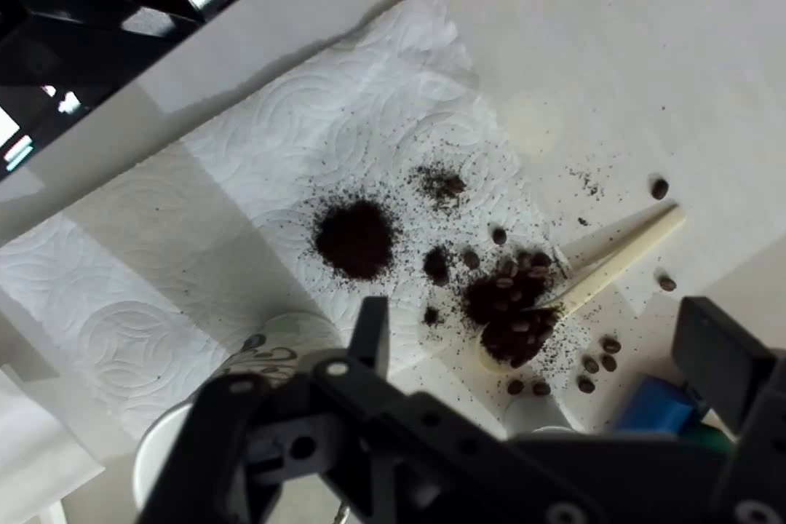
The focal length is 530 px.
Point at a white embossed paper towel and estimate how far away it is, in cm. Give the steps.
Position in the image: (143, 274)
Opposite edges: (89, 384), (502, 132)
Size in pixels = √((502 - 89)² + (384 - 132)²) = 484 px
True size ≈ 28.2 cm
Distance from the camera = focal length × true size / size in pixels = 530 × 28.2 / 484 = 30.9 cm
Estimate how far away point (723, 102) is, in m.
0.288
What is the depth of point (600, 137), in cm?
29.1
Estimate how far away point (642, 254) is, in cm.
31.0
